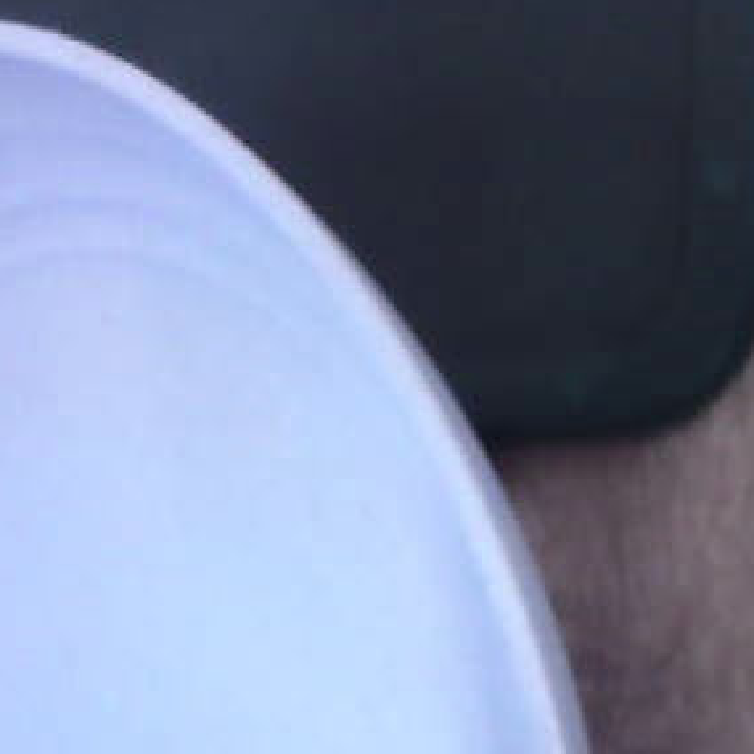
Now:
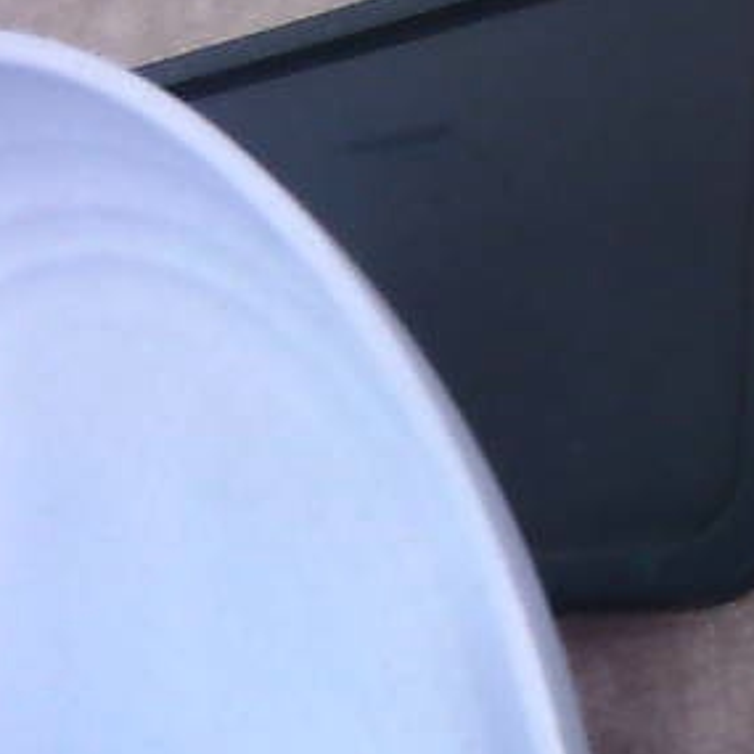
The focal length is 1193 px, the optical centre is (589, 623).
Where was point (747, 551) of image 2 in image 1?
[690, 369]
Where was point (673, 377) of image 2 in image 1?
[604, 158]
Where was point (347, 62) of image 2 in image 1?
out of view
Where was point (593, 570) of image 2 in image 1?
[516, 395]
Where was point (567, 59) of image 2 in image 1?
out of view
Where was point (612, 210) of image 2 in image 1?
out of view
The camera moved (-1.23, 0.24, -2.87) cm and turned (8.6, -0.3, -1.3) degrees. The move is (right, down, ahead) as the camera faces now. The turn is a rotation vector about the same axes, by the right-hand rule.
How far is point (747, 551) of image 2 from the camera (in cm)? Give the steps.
In image 1: (690, 369)
Lens distortion: small
Corrected for the turn = (690, 369) rotated by (-8.6, 0.3, 1.3) degrees = (698, 554)
Disparity in x = 698 - 747 = -49 px
Pixels from centre = 698 - 589 = 109 px
Depth = (focal length * move right - pixels from centre * move ahead) / disparity = (1193 * (-1.23) - 109 * (-2.87)) / (-49) = (-1467.39 - (-312.83)) / (-49) = -1154.56 / (-49) = 23.6 cm
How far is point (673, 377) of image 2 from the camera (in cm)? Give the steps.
In image 1: (604, 158)
Lens distortion: small
Corrected for the turn = (604, 158) rotated by (-8.6, 0.3, 1.3) degrees = (618, 355)
Disparity in x = 618 - 673 = -55 px
Pixels from centre = 618 - 589 = 29 px
Depth = (focal length * move right - pixels from centre * move ahead) / disparity = (1193 * (-1.23) - 29 * (-2.87)) / (-55) = (-1467.39 - (-83.23)) / (-55) = -1384.16 / (-55) = 25.2 cm
